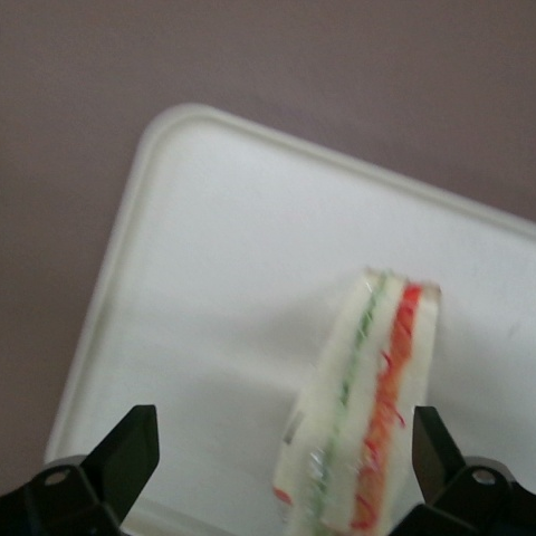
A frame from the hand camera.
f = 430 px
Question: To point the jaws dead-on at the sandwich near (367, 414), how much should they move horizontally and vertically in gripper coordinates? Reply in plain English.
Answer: The alignment correction needed for the sandwich near (367, 414) in the end effector's frame is 3.7 cm right and 3.0 cm down.

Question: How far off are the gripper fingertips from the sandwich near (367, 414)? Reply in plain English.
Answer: From the end effector fingertips to the sandwich near (367, 414) it is 7.3 cm.

